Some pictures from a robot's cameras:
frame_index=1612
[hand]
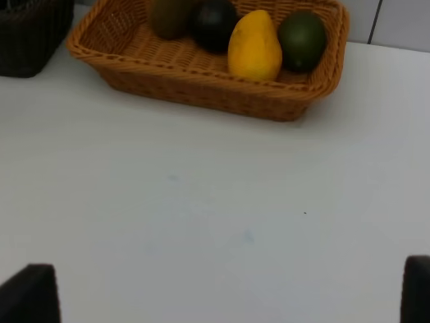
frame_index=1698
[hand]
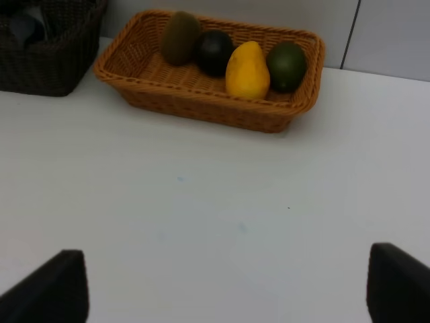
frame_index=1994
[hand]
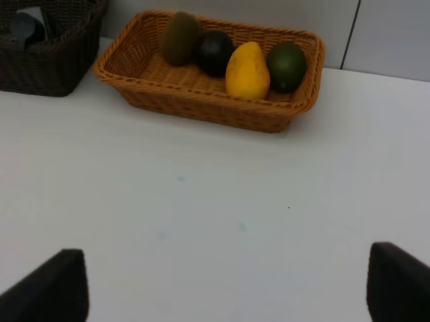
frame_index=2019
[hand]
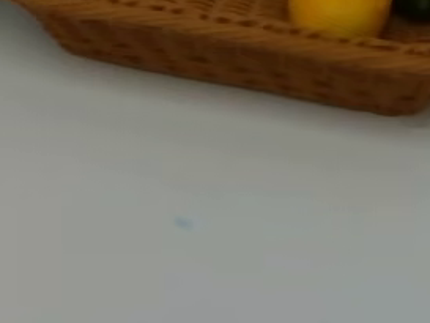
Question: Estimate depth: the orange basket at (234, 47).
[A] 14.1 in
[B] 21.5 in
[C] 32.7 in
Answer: [B]

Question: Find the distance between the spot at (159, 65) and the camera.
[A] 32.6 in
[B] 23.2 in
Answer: [B]

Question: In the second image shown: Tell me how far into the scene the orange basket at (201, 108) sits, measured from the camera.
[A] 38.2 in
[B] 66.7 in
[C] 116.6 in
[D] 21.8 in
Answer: [D]

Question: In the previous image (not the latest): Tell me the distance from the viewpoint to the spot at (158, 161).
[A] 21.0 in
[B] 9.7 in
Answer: [A]

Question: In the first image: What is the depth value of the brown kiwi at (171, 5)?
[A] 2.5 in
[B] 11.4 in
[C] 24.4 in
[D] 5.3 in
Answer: [C]

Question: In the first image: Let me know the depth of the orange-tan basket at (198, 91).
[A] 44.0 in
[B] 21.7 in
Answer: [B]

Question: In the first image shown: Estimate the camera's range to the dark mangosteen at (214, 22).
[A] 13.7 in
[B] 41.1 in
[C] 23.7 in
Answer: [C]

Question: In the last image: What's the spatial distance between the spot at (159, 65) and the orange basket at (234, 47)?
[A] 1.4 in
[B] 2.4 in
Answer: [B]

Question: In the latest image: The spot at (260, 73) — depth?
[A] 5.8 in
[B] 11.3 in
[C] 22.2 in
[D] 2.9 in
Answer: [C]

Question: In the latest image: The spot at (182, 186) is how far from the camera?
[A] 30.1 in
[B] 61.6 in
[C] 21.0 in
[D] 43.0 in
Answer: [C]

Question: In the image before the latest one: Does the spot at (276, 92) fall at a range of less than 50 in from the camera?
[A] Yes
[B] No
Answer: [A]

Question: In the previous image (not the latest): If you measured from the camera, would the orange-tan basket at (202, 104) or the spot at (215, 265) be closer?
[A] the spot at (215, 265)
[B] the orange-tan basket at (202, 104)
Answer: [A]

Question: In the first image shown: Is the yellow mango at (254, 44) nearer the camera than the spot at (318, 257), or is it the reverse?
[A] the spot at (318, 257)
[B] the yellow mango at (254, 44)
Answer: [A]

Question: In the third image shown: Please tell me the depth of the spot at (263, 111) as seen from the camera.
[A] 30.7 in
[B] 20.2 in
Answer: [B]

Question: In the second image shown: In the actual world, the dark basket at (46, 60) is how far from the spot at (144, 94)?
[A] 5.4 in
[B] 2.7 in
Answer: [A]

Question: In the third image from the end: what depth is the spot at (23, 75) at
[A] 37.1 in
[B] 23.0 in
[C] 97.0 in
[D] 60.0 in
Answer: [B]

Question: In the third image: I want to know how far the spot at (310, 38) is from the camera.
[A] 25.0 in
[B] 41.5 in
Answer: [A]

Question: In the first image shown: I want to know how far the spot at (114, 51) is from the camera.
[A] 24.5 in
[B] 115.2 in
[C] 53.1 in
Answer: [A]

